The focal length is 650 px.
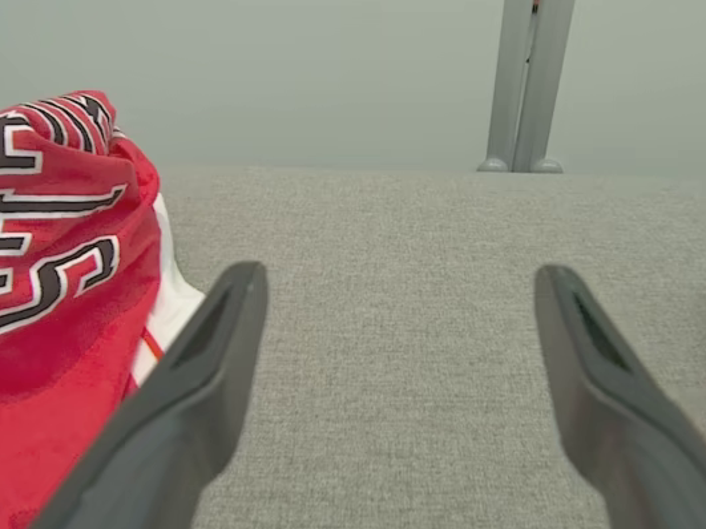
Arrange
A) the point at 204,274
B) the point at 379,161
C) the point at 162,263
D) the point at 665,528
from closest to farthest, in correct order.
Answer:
the point at 665,528
the point at 162,263
the point at 204,274
the point at 379,161

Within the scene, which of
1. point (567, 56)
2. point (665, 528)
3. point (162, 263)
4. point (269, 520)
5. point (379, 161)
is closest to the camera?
point (665, 528)

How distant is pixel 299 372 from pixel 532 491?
101 millimetres

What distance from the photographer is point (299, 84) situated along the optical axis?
2.360 ft

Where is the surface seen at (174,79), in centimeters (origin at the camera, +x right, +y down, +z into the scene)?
(-19.5, -20.5, 71.5)

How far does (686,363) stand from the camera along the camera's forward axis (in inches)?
10.61

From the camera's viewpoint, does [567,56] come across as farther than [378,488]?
Yes

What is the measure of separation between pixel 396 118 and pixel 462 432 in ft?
1.802

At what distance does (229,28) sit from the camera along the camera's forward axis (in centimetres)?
68.6

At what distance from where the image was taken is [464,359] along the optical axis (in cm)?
27.3

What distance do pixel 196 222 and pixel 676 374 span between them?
0.847 ft

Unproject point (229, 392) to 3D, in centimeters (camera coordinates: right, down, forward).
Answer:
(-1.6, 1.6, 8.4)

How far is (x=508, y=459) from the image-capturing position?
231 millimetres

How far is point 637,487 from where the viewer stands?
68 millimetres

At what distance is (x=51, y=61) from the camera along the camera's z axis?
2.316 feet

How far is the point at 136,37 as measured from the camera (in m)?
0.691

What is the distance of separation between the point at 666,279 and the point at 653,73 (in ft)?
1.573

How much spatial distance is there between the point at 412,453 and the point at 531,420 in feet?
0.158

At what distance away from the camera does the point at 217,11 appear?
67.7cm

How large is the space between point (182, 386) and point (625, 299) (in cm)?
27.2

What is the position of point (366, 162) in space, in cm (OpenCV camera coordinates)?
(1.6, -12.2, 77.0)

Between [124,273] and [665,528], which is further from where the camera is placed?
[124,273]

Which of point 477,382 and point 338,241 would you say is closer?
point 477,382
